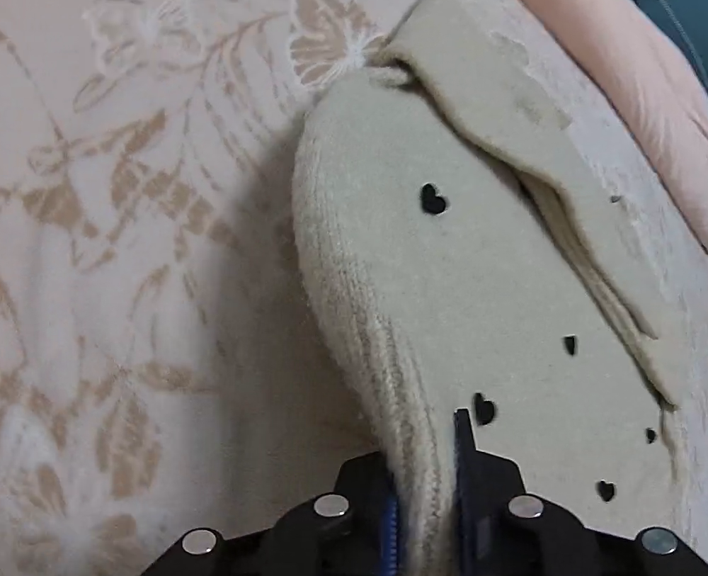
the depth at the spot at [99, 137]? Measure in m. around 0.184 meters
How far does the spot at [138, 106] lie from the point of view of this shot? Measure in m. around 0.201 meters
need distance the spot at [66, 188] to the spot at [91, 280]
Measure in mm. around 47 millimeters
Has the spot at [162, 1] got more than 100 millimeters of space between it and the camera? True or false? true
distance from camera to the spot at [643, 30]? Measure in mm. around 910 millimeters
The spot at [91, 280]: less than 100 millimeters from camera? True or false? false
